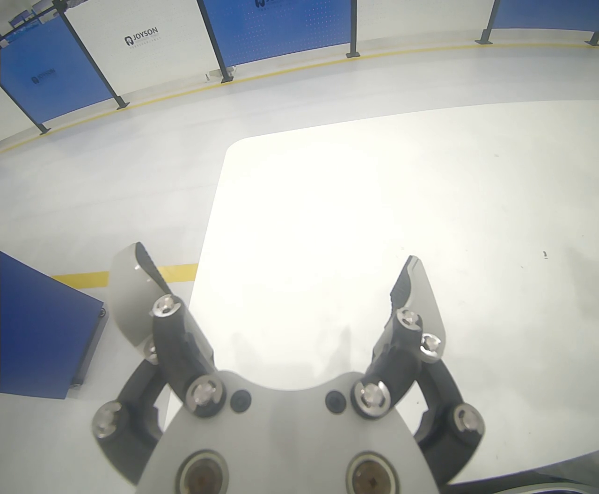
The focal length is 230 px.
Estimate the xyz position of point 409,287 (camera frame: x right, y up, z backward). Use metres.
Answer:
(0.054, -0.018, -0.101)

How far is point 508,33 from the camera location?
2078 millimetres

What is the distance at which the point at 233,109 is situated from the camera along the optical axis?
2.192 meters

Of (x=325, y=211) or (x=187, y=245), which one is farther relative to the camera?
(x=187, y=245)

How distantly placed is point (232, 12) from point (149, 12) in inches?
33.59

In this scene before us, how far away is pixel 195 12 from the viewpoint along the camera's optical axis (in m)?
2.084

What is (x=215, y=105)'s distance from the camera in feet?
7.618

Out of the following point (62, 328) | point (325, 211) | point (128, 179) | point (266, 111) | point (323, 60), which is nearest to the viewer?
point (325, 211)

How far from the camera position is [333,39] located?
2323 millimetres

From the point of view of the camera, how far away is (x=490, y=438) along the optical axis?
0.185 metres

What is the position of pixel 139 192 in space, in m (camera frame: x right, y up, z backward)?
(-1.167, 0.423, -1.686)

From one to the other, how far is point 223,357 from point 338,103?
7.264 feet

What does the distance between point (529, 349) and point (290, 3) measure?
3131 mm

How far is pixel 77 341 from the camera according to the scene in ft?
3.416

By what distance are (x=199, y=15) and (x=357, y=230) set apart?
3109 millimetres

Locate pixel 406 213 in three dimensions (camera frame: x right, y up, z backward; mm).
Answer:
(178, 51, -342)

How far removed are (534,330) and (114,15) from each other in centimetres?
369.2

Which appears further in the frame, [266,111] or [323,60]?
[323,60]

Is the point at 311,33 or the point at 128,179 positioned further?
the point at 311,33

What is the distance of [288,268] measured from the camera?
0.321 metres

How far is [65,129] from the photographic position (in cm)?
281.0

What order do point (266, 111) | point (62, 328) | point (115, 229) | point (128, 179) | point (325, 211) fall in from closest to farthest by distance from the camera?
point (325, 211) < point (62, 328) < point (115, 229) < point (128, 179) < point (266, 111)

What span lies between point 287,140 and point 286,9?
267.1 centimetres
